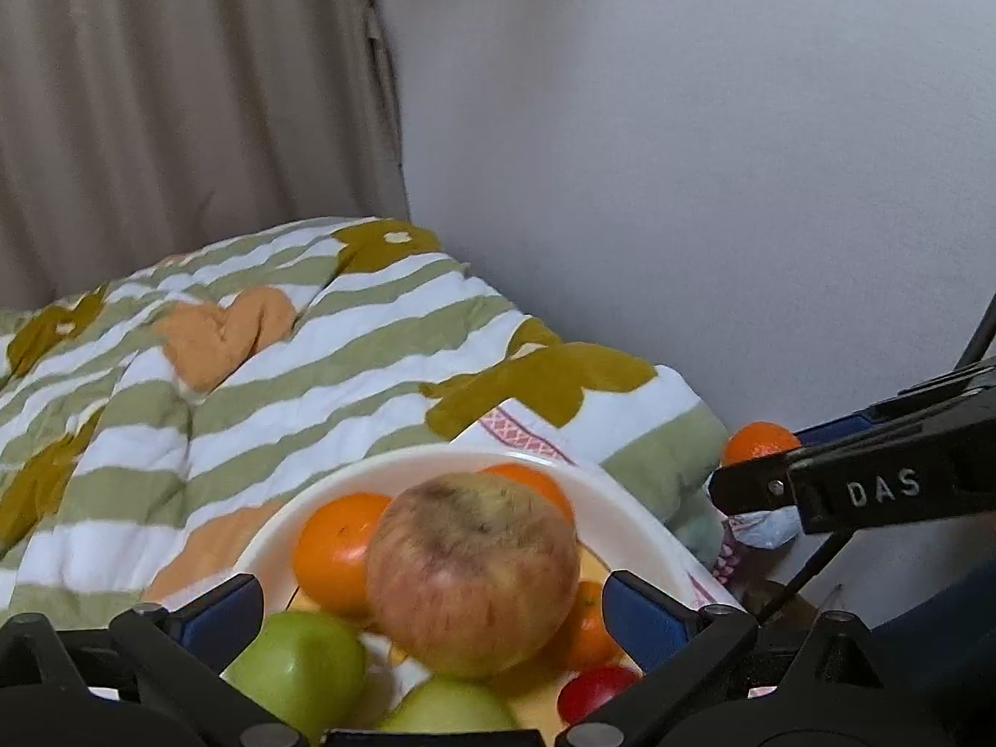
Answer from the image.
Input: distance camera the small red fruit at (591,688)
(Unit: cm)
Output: Around 19.0 cm
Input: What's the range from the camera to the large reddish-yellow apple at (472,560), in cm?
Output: Around 15.6 cm
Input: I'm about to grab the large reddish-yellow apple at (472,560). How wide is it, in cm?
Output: Around 6.6 cm
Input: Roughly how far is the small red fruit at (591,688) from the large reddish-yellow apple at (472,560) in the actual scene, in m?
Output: Around 0.083 m
